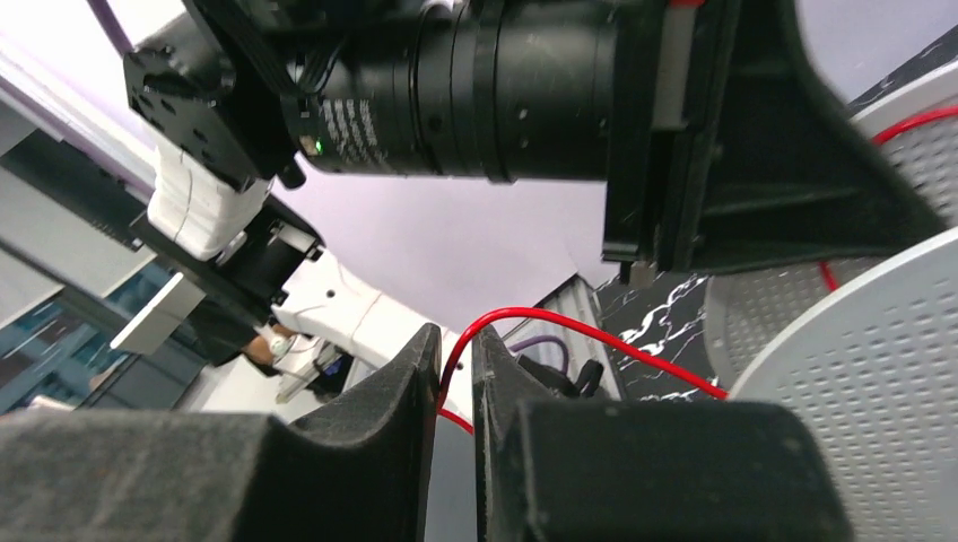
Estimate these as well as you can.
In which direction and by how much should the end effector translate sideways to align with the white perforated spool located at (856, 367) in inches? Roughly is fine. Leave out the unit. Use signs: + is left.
-4

